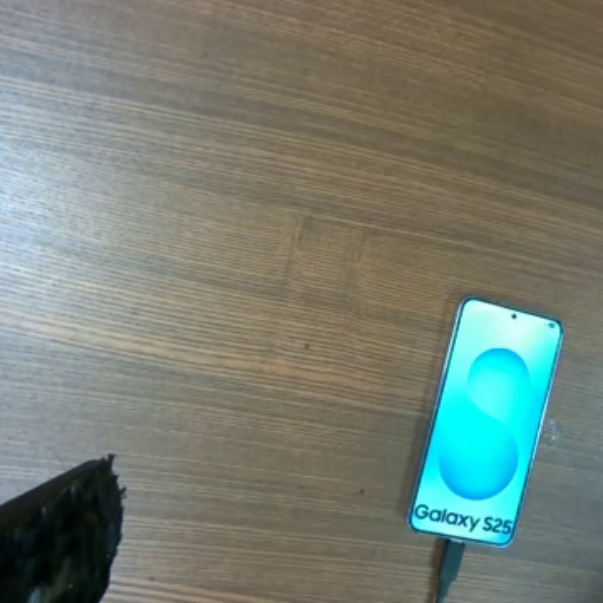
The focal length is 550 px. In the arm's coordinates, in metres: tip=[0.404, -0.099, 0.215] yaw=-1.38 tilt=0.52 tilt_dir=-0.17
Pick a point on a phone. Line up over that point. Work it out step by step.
Phone: at (486, 421)
Where the gripper would land: (305, 368)
Gap right in the picture ≈ 0.110 m
Gap up in the picture ≈ -0.032 m
Picture right, in the arm's axes = (cos(yaw), sin(yaw)) = (cos(-1.38), sin(-1.38)) = (0.190, -0.982)
Picture up, in the arm's axes = (-sin(yaw), cos(yaw)) = (0.982, 0.190)
Move = gap right × picture right + gap up × picture up = 0.110 × (0.190, -0.982) + (-0.032) × (0.982, 0.190) = (-0.011, -0.114) m
Target = tip + move = (0.404, -0.099) + (-0.011, -0.114) = (0.393, -0.213) m
Length of the move = √((-0.011)² + (-0.114)²) = 0.115 m
Lined up before the move (within 0.02 m)? 0.115 ≥ 0.02, so no
